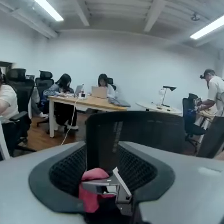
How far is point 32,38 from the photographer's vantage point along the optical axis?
6.159ft

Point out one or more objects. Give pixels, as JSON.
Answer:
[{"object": "pink cloth", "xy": [91, 202]}]

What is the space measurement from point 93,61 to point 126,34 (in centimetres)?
118.6

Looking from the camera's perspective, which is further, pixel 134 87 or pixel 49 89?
pixel 134 87

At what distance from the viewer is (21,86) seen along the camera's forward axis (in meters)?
0.836

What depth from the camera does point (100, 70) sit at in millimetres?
2430

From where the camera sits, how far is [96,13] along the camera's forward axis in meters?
1.707

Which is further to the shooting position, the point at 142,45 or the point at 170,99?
the point at 170,99

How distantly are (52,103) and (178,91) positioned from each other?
10.333 feet

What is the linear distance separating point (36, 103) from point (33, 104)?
6.9 centimetres

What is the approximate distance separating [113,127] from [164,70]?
9.011 feet

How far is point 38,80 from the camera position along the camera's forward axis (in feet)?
4.611

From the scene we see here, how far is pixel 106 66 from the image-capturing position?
2.396 metres

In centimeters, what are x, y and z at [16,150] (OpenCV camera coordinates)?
(-133.1, 61.5, 98.2)

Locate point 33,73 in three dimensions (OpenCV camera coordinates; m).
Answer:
(-2.618, -1.207, 2.439)

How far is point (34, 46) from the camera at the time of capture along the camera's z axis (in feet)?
6.875

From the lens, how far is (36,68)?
2.390m

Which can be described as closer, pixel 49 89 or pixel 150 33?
pixel 49 89
